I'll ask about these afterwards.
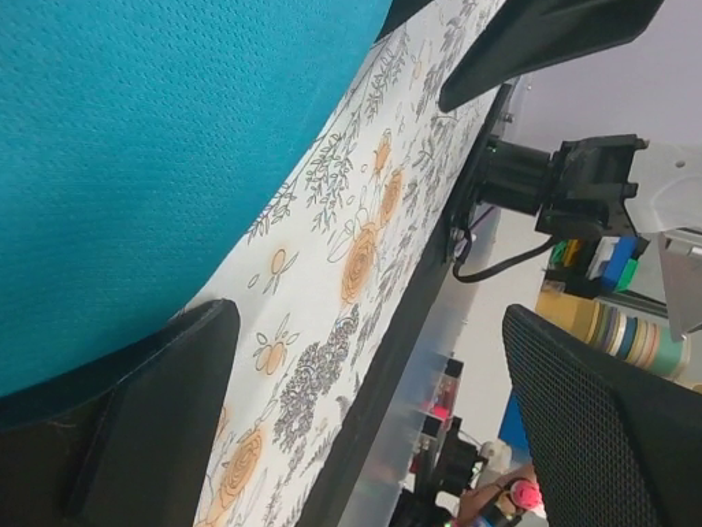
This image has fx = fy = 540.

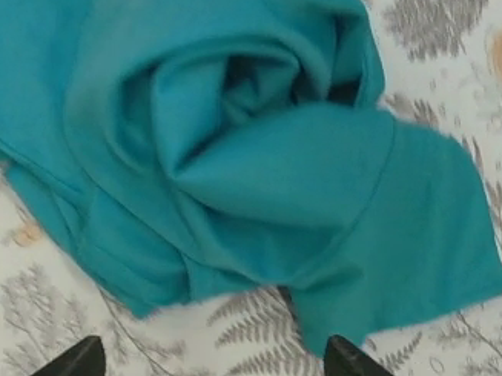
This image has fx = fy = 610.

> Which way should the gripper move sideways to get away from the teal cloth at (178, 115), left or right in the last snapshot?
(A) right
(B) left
A
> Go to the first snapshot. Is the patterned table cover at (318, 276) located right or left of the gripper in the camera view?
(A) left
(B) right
A
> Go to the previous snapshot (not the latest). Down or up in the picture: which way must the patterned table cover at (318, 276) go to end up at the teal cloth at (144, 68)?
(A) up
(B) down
A
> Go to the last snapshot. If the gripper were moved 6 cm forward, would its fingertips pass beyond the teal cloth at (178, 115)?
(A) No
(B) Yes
A
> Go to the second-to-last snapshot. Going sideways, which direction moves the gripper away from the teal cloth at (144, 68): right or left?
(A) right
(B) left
A
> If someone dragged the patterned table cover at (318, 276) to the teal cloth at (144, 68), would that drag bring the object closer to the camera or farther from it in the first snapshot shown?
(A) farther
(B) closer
B
